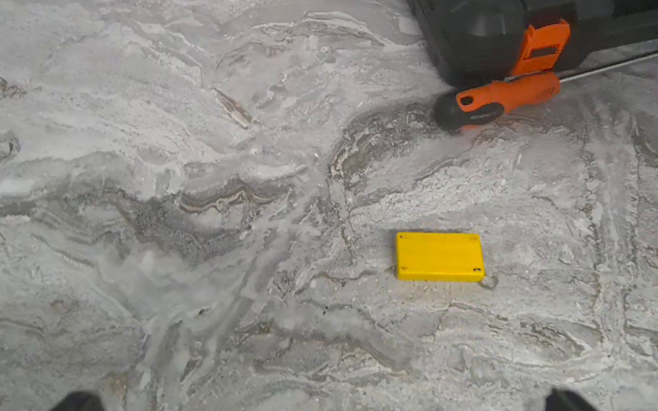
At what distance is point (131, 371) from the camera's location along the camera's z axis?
1.054 feet

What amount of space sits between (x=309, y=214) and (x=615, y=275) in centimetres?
22.4

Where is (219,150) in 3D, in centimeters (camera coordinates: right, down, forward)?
(-9.2, -4.5, 38.8)

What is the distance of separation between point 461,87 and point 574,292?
17.5cm

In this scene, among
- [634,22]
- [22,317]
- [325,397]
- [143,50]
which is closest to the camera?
[325,397]

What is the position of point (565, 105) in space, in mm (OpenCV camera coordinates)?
(204, -83, 401)

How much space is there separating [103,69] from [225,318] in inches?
10.00

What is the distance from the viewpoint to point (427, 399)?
31.3 centimetres

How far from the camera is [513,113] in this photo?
1.307 ft

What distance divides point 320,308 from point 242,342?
57 millimetres

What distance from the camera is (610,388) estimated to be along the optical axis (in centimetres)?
31.4

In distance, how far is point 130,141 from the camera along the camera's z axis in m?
0.393

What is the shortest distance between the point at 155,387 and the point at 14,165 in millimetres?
215

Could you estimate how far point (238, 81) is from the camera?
1.366ft

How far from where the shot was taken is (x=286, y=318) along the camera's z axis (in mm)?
334

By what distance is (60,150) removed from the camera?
389 millimetres

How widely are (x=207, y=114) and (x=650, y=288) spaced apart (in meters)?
0.363

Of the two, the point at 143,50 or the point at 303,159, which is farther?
the point at 143,50

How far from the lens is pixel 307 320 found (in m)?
0.333

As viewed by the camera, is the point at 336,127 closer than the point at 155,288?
No

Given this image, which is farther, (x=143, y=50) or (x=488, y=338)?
(x=143, y=50)

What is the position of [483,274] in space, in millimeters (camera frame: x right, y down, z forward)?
(106, 43, 329)

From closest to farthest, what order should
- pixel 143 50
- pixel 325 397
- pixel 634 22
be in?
pixel 325 397 → pixel 634 22 → pixel 143 50
